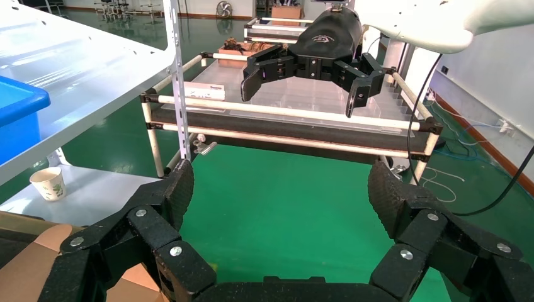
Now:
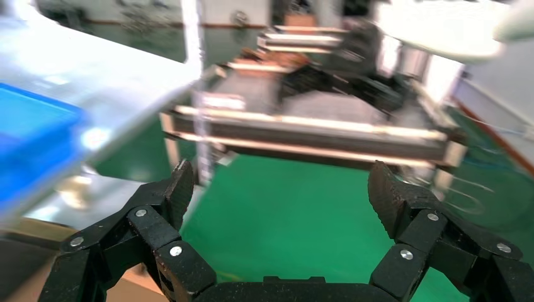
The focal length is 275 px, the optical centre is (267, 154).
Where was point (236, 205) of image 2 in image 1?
[215, 194]
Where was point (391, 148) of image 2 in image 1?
[371, 139]
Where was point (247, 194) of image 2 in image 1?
[226, 184]
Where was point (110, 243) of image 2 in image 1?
on the gripper
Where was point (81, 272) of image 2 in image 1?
on the gripper
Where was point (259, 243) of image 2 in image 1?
[238, 231]
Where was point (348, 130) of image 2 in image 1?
[329, 121]
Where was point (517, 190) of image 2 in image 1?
[490, 181]
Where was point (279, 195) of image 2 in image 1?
[259, 185]
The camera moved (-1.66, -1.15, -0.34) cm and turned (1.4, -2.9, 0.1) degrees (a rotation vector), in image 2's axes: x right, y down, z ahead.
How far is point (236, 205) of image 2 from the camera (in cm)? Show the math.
Same point in image 1: (215, 194)
Lens distortion: small
With the camera's turn undone = (215, 194) rotated by (-1.4, 2.9, -0.1) degrees = (229, 201)
Parallax in x = 229 - 236 = -7 px, too small to triangulate
Depth ≈ 72.6 cm
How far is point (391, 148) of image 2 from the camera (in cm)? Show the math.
Same point in image 1: (371, 139)
Lens distortion: small
With the camera's turn undone = (371, 139) rotated by (-1.4, 2.9, -0.1) degrees = (387, 145)
Parallax in x = 387 - 391 = -4 px, too small to triangulate
Depth ≈ 102.0 cm
